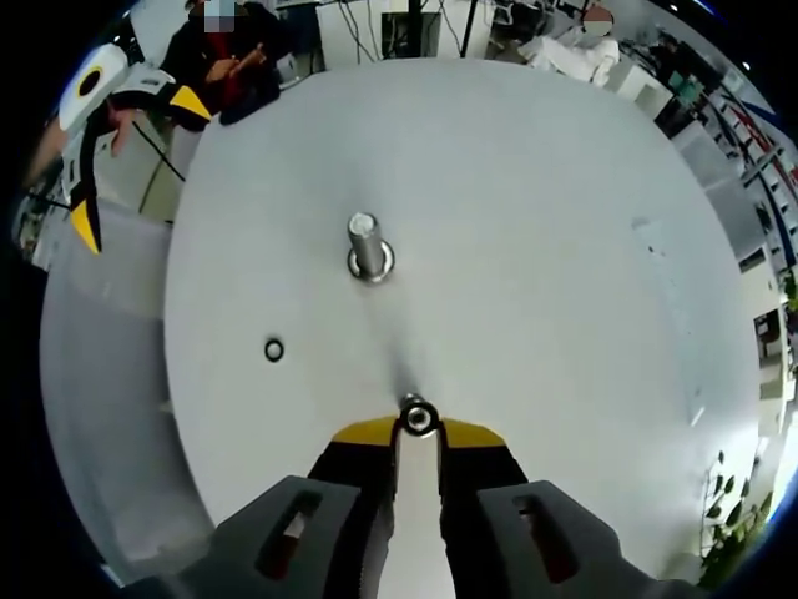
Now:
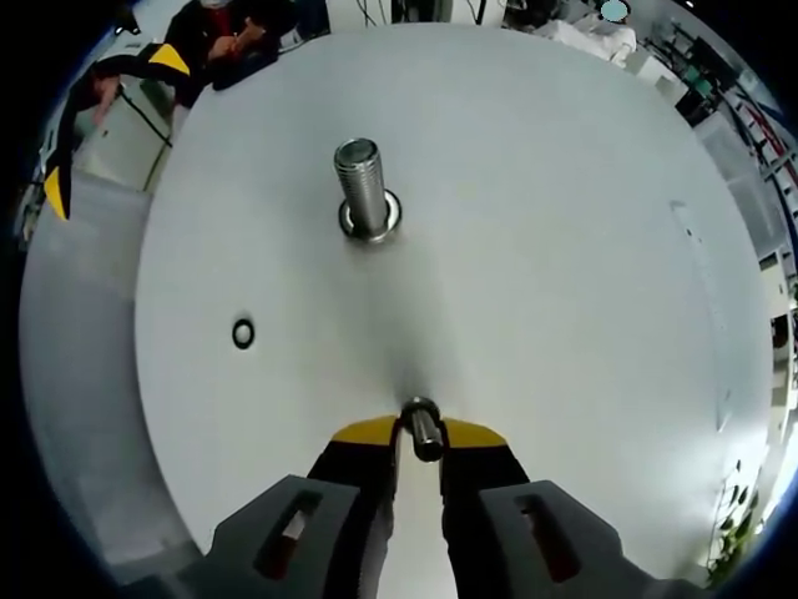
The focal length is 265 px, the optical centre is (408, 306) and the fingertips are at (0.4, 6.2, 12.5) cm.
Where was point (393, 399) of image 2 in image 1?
[394, 402]
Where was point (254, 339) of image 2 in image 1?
[284, 355]
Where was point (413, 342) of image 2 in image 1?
[408, 357]
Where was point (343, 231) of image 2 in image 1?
[350, 272]
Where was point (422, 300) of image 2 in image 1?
[412, 324]
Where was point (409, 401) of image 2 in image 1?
[408, 402]
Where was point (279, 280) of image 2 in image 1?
[301, 308]
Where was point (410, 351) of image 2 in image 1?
[407, 363]
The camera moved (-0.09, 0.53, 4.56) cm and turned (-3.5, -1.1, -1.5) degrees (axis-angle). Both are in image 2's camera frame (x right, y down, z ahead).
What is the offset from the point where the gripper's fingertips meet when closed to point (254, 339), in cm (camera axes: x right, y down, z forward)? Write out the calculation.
Match in image 1: (284, 355)
Lens distortion: too large to triangulate
Depth by eye ≈ 13.9 cm
Right of the camera ≈ -9.2 cm
Down from the camera ≈ 2.0 cm
From the fingertips = (right, down, depth) - fingertips = (-9.2, 2.0, 13.9) - (0.4, 6.2, 12.5) = (-9.6, -4.2, 1.4) cm
Between the fingers? no
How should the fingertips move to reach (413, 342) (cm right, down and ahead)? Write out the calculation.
Match in image 1: (408, 357)
Lens distortion: small
Corrected for the turn = (408, 357) rotated by (3.5, 1.1, 1.5) degrees = (412, 340)
Disparity in y = 340 - 342 = -2 px, too small to triangulate
Depth by eye ≈ 13.9 cm
Right of the camera = (x - centre x) * depth / focal length = (413 - 408) * 13.9 / 265 = 0.3 cm
Down from the camera = (y - centre y) * depth / focal length = (342 - 306) * 13.9 / 265 = 1.9 cm
From the fingertips = (right, down, depth) - fingertips = (0.3, 1.9, 13.9) - (0.4, 6.2, 12.5) = (-0.1, -4.3, 1.4) cm
Between the fingers? no
